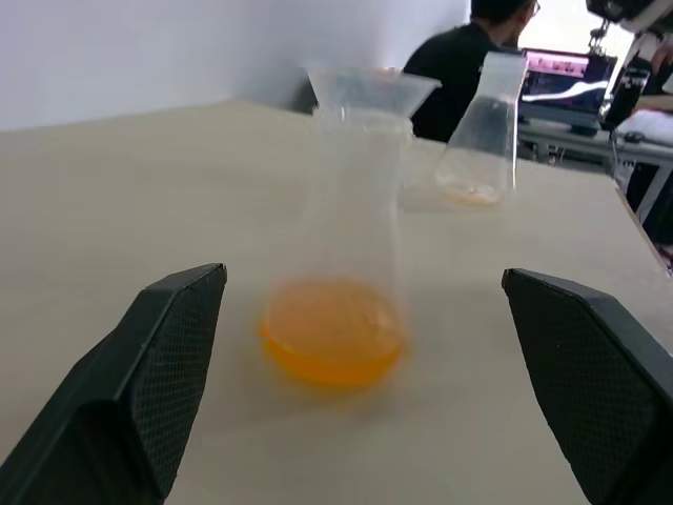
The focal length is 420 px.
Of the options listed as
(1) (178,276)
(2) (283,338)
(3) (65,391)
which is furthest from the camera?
(2) (283,338)

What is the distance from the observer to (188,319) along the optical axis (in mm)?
77

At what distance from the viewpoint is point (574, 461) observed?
0.073 metres

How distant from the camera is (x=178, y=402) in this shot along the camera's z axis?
0.231 ft

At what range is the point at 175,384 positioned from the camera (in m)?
0.069

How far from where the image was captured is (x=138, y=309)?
7.0cm

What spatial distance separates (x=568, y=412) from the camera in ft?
0.244

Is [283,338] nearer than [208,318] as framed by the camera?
No

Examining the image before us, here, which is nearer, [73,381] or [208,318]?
[73,381]

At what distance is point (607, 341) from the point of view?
0.215ft

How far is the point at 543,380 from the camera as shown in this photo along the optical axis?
0.084 metres

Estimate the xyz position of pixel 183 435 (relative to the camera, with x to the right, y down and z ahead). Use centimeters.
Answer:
(-2.7, 3.2, 7.3)

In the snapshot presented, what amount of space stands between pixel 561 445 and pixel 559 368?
1.4 cm

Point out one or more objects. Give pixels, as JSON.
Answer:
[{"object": "lit screen", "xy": [562, 80]}]

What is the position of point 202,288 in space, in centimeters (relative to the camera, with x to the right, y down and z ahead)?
(-2.8, 0.7, 8.5)
